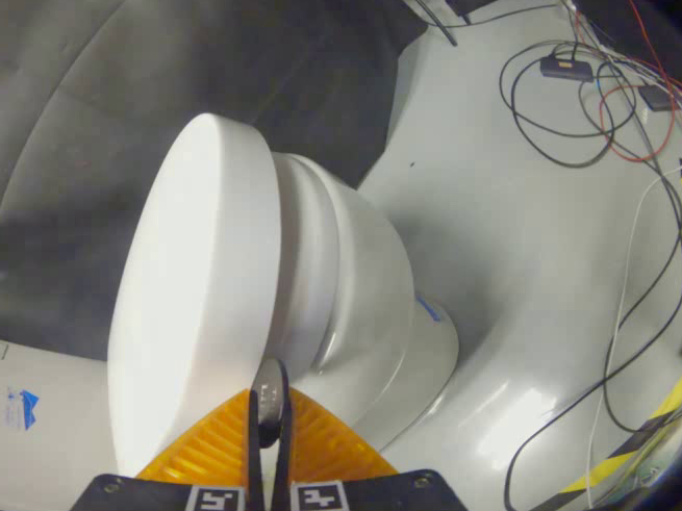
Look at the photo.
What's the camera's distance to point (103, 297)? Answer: 65.8 cm
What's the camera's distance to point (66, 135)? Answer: 43.7 cm
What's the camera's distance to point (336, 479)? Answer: 7.7 cm
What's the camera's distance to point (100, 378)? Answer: 39.0 cm
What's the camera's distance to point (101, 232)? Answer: 57.9 cm
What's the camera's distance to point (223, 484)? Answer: 6.9 cm
